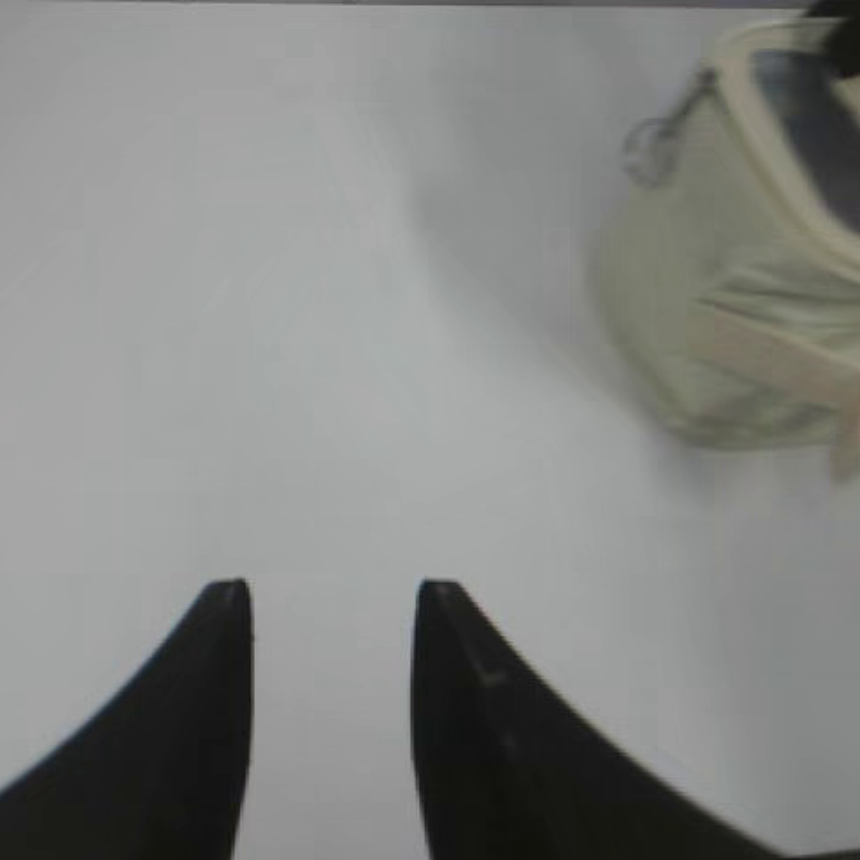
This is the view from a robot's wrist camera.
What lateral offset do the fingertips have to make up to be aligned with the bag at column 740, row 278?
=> right: 16.8 centimeters
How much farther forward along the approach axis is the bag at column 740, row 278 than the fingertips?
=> roughly 25.3 centimeters
